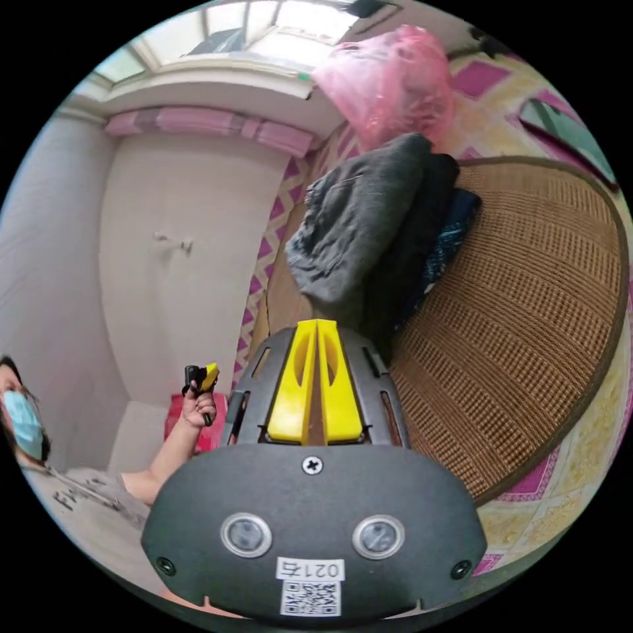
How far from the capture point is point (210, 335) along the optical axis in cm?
188.4

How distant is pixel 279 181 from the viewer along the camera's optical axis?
4.157 ft

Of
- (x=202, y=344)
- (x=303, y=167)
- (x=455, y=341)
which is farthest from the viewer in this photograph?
(x=202, y=344)

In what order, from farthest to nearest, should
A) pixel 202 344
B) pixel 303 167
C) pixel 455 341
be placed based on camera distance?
pixel 202 344, pixel 303 167, pixel 455 341

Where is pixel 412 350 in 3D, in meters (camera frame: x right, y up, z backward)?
(0.140, -0.045, -0.263)

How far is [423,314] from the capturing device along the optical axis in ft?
0.83

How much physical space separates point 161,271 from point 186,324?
0.62 meters

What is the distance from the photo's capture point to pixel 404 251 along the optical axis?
7.83 inches

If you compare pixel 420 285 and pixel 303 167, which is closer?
pixel 420 285

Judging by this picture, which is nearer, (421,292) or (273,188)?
(421,292)

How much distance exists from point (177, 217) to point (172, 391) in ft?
7.60

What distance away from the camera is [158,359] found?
71.14 inches

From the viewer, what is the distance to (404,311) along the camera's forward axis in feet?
0.84

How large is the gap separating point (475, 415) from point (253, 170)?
180.0 centimetres

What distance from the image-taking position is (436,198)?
17.8 centimetres

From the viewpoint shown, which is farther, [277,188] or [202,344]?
[202,344]

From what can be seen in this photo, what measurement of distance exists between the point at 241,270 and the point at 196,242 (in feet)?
1.58

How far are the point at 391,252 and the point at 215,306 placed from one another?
1.91 metres

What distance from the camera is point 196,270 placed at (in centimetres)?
147.9

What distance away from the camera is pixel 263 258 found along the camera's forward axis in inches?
62.69

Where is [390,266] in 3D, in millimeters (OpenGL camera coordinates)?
(84, 65, -211)

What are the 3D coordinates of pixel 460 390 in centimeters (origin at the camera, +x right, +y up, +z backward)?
(17.2, -8.5, -18.1)

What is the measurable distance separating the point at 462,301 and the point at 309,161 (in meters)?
1.64
